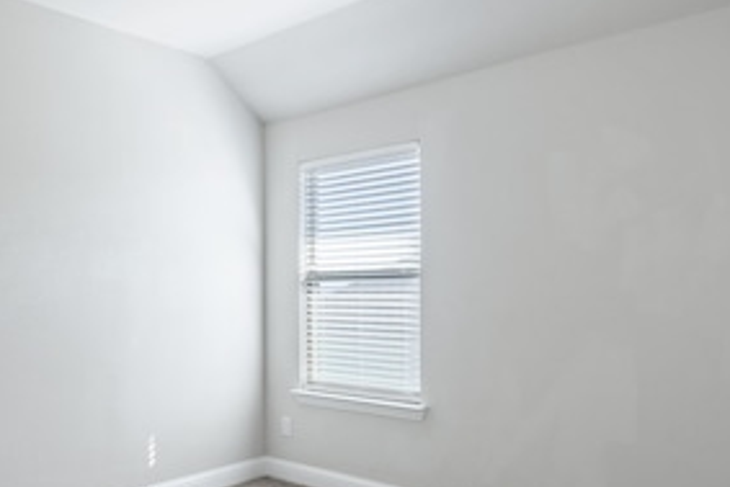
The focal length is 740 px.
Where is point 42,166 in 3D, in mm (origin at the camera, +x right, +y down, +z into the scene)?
(-1630, -391, 3560)

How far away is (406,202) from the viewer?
4285mm

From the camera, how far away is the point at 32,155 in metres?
3.52

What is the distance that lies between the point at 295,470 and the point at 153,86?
249 cm

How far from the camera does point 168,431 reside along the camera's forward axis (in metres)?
4.11

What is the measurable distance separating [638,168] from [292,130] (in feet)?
7.04

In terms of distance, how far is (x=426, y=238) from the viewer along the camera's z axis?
413 centimetres

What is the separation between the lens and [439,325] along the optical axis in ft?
13.3

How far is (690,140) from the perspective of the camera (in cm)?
332

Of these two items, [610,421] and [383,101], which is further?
[383,101]

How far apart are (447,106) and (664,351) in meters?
1.64

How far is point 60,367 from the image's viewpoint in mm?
3571

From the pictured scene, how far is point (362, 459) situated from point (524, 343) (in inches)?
48.9

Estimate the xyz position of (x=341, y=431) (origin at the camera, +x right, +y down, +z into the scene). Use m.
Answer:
(-0.15, 1.14, 4.40)

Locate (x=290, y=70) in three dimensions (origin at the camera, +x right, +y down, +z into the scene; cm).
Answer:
(-46, -101, 438)

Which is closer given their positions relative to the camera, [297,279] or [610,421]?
[610,421]

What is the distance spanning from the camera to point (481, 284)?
3899mm

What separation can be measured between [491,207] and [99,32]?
7.42ft

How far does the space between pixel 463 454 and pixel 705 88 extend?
203 centimetres

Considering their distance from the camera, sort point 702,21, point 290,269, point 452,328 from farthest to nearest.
point 290,269 → point 452,328 → point 702,21

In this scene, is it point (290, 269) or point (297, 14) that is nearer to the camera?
point (297, 14)

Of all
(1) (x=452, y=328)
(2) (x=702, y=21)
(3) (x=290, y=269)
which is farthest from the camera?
(3) (x=290, y=269)

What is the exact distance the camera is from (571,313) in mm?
3589
